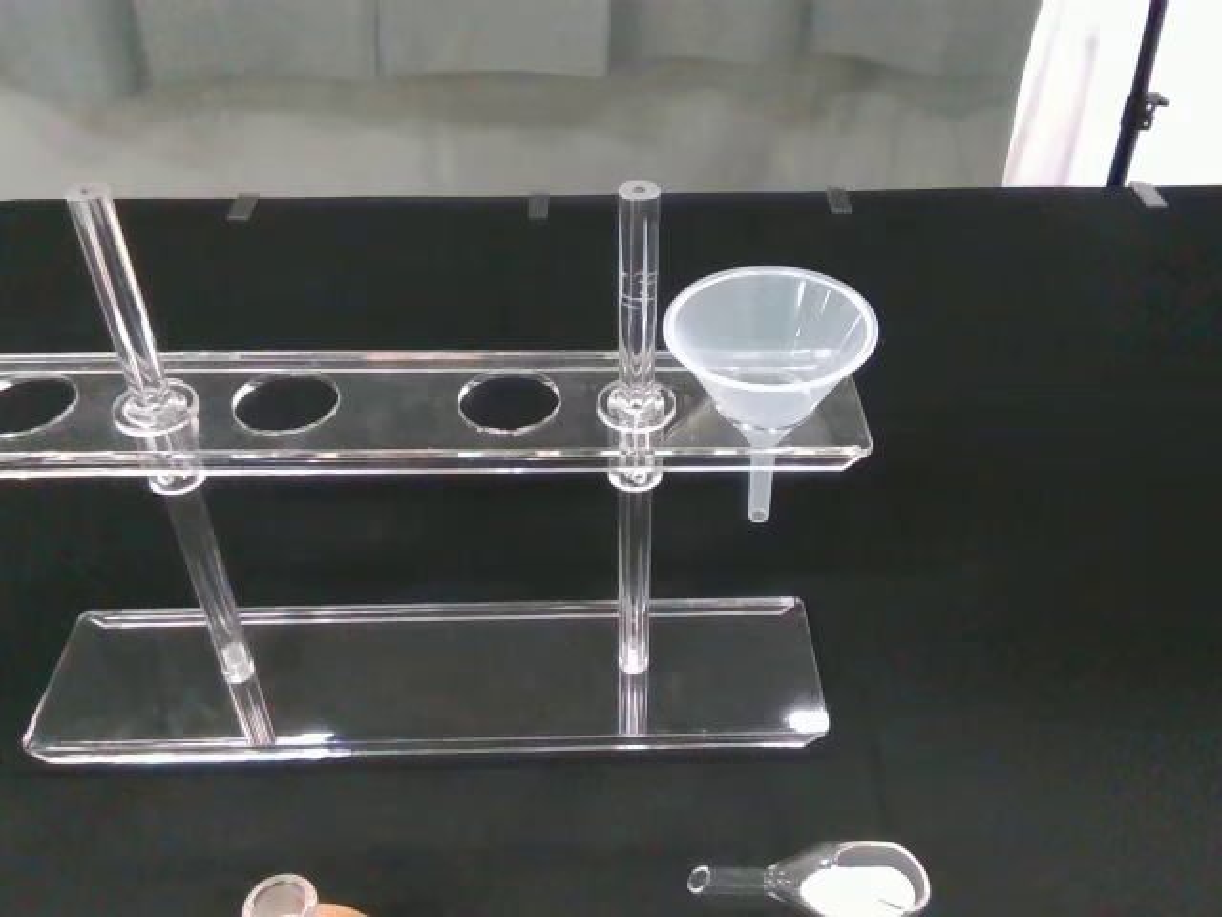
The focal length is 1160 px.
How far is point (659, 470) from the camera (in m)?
0.50
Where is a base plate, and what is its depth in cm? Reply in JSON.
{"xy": [506, 677], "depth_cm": 62.8}
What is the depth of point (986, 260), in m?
0.97
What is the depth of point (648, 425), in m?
0.50
